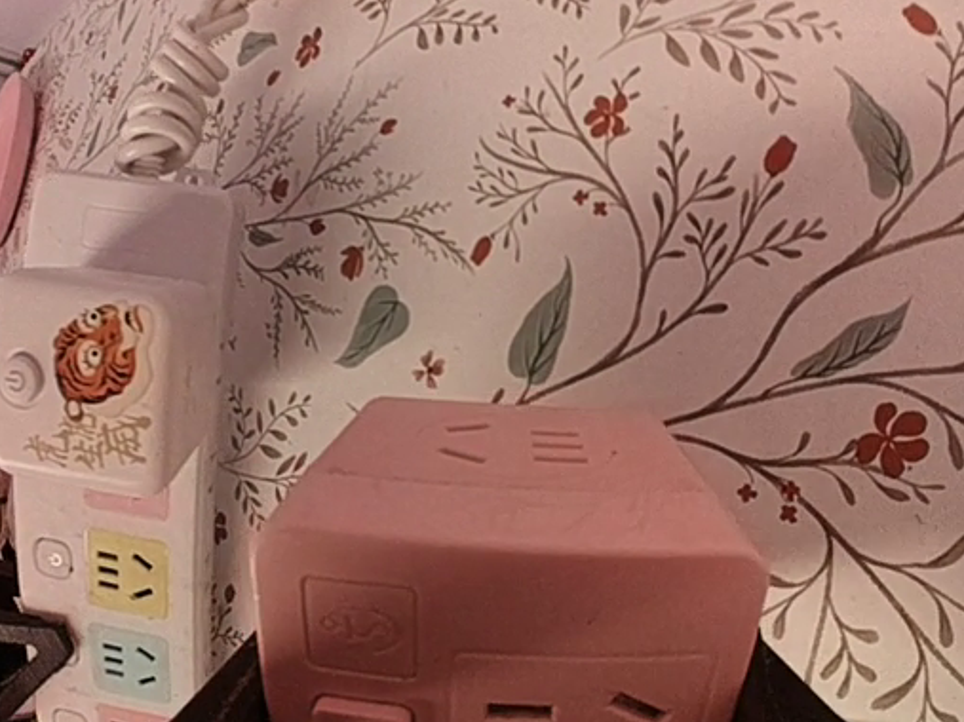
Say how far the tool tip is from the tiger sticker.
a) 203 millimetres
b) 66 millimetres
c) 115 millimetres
c
